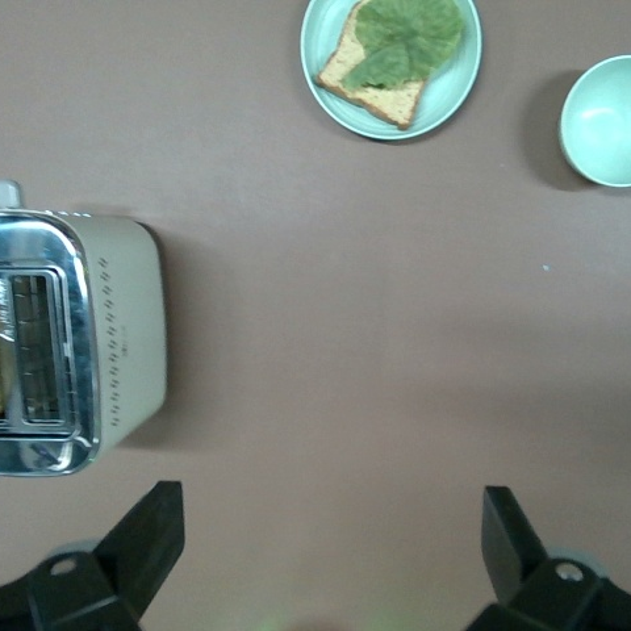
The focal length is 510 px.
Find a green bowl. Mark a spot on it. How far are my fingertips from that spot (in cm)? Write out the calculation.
Where the fingertips would meet: pixel (333, 513), depth ≈ 16.4 cm
Green bowl: pixel (626, 117), depth ≈ 57.6 cm
Forward = object depth - fingertip depth = 57.6 - 16.4 = 41.2 cm
Right of the fingertips ≈ 30.7 cm
Down from the fingertips ≈ -29.4 cm
Straight-line distance = √(forward² + right² + down²) = √(41.2² + 30.7² + (-29.4)²) = 59.2 cm
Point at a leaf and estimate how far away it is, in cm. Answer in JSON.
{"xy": [406, 36], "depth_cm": 54.9}
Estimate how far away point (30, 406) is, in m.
0.480
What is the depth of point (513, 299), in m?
0.625
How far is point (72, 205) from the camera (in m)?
0.616
